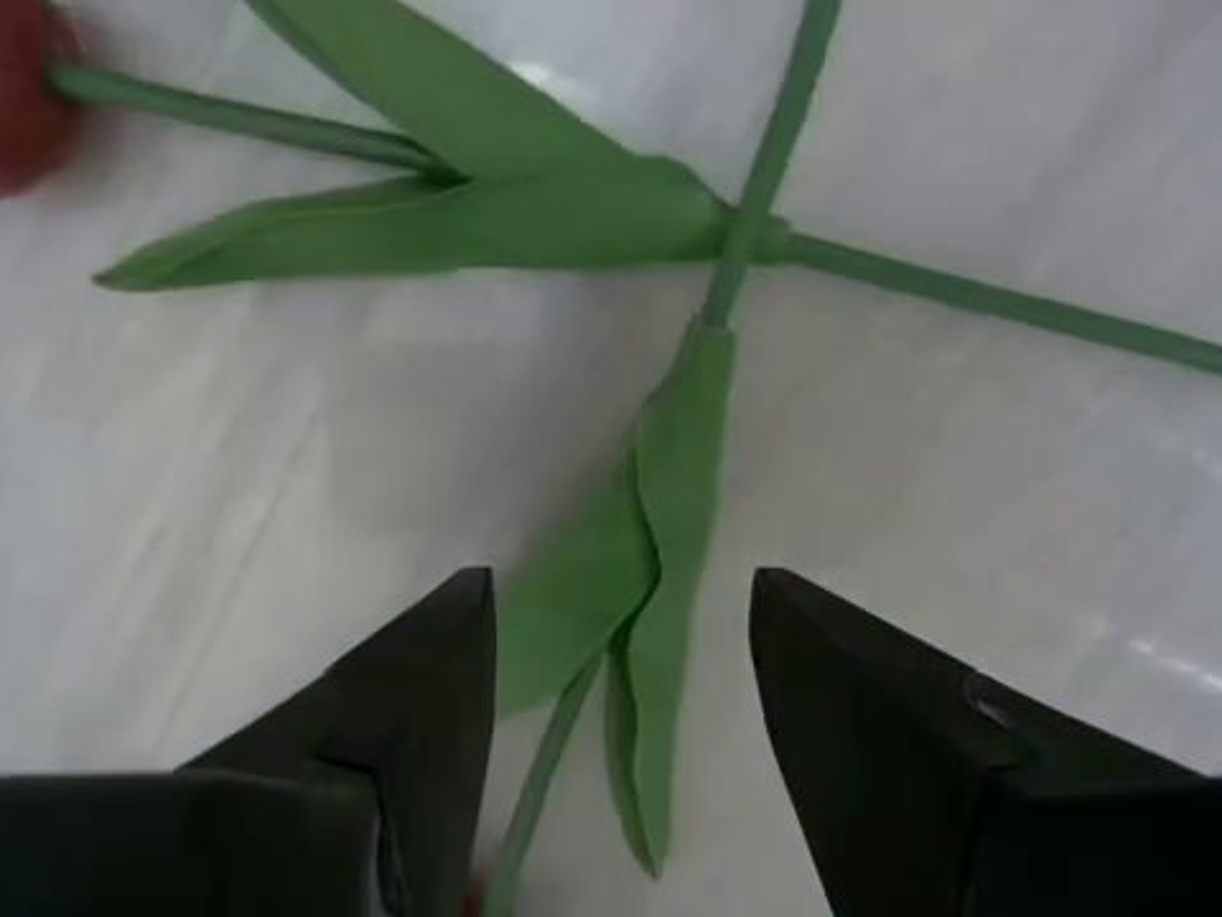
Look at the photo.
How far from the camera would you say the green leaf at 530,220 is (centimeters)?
12.5 cm, roughly.

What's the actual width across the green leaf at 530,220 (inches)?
I'd estimate 0.5 in.

